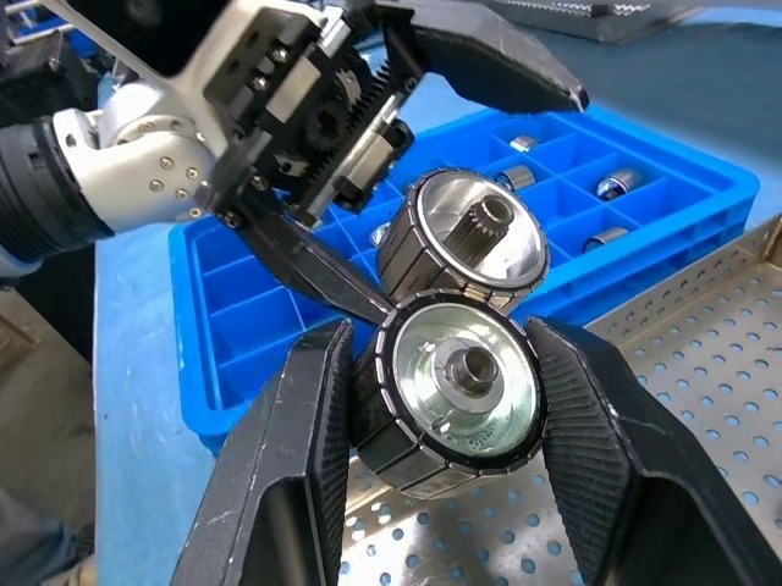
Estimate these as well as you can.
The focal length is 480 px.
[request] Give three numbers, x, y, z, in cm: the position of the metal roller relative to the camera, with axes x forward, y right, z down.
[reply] (8.1, 1.1, 2.0)
